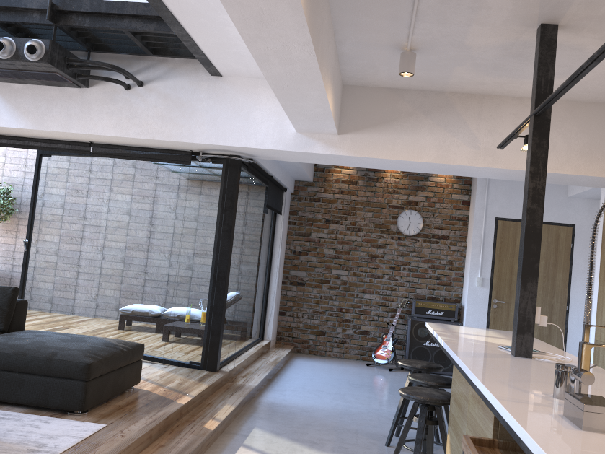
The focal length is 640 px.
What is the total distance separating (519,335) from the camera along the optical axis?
3675 mm

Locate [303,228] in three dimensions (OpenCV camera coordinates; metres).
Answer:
(0.01, 0.02, 9.10)

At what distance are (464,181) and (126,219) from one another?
4.71 metres

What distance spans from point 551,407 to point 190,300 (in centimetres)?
438

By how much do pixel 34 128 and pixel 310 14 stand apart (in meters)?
3.72

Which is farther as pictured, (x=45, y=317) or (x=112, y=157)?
(x=45, y=317)

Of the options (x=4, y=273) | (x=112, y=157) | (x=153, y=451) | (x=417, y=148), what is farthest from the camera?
(x=4, y=273)

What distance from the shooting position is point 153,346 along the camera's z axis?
632cm

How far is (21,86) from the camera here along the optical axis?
5.84 meters

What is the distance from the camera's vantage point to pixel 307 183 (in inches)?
359

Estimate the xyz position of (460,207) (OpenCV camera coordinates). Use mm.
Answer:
(2193, -271, 8870)

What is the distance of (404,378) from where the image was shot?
7.87 metres

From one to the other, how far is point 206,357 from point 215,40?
116 inches

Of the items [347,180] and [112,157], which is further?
[347,180]

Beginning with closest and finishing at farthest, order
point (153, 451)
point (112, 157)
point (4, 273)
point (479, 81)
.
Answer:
point (153, 451)
point (479, 81)
point (112, 157)
point (4, 273)

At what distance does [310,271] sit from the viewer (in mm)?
9047

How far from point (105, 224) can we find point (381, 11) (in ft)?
13.2

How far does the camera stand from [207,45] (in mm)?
4815

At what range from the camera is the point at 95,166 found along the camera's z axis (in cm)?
680

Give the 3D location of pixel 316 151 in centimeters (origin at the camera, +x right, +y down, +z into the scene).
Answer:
(12, -65, 550)

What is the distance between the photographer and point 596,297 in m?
6.44

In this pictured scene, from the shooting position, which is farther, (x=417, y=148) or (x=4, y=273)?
(x=4, y=273)

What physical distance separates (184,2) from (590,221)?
6.28 metres
